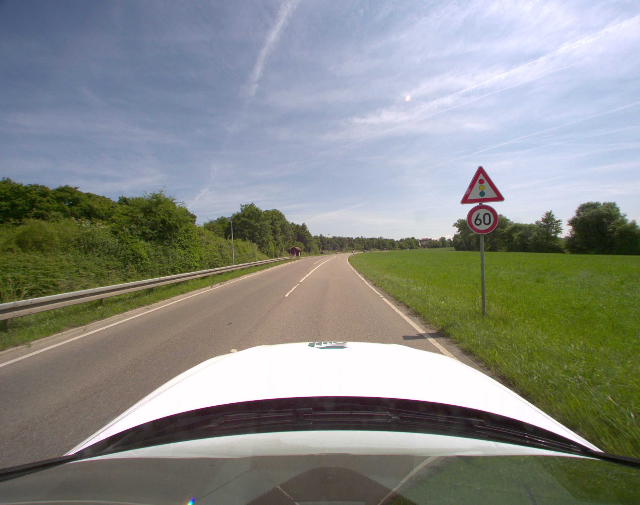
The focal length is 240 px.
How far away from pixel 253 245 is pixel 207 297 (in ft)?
89.4

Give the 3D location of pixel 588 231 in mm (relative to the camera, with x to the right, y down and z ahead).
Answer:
(66816, -4831, 60584)

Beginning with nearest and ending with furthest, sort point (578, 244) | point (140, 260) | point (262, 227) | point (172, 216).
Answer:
1. point (140, 260)
2. point (172, 216)
3. point (262, 227)
4. point (578, 244)

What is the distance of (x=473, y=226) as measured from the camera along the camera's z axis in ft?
16.0

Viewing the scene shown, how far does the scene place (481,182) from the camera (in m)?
4.86

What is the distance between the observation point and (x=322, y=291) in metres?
9.00

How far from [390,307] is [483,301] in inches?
95.4

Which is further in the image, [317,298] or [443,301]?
[317,298]

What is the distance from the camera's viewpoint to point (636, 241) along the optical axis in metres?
51.6

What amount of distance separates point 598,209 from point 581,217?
3237mm

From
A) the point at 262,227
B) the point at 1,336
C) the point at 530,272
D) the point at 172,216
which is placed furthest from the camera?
the point at 262,227

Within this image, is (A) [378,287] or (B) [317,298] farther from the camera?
(A) [378,287]

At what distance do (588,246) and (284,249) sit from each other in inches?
3214

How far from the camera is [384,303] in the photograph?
23.0 ft

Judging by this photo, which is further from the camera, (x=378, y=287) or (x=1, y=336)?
(x=378, y=287)

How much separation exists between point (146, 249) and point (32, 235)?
4623mm

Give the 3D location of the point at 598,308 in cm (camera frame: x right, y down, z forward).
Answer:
(599, 124, 523)

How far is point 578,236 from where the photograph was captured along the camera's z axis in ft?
211

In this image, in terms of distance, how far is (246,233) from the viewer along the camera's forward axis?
130 ft

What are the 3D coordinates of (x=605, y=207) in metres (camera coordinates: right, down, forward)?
(68.89, -10.49, 58.82)

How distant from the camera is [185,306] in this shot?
7201 millimetres

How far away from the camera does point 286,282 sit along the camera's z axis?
478 inches

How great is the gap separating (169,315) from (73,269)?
7.68m
